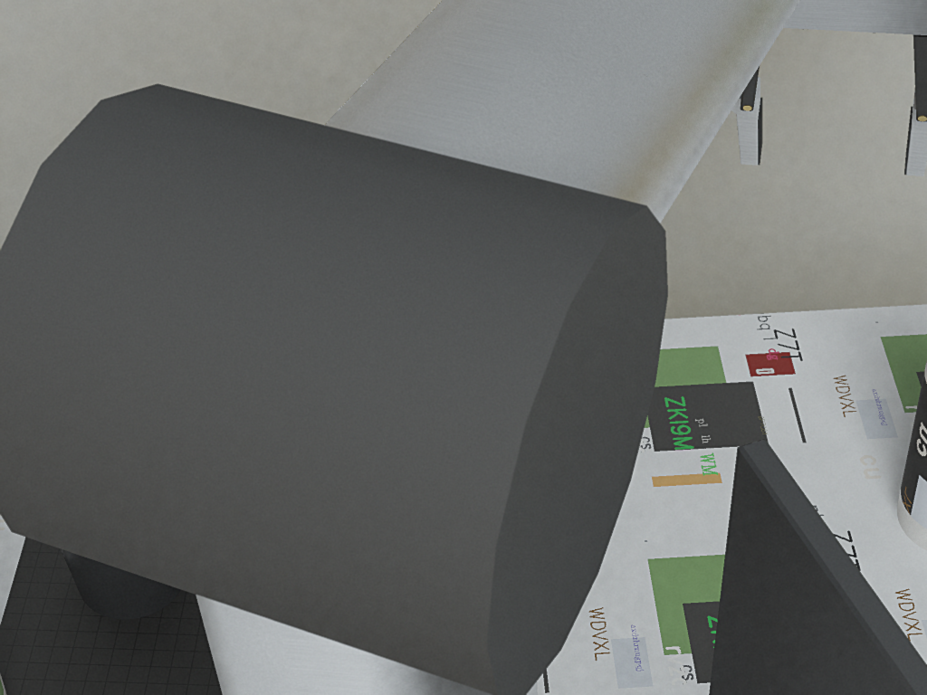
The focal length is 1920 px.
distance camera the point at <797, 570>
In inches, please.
The camera is 18.7 in from the point at <797, 570>.

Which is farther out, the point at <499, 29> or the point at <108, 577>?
Looks like the point at <108, 577>.

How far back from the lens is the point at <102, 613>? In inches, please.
Estimated at 37.3 in.

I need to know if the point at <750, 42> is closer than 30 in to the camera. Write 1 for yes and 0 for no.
1

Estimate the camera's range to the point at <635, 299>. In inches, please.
16.6 in, roughly.

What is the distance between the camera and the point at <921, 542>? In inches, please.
I'd estimate 38.2 in.

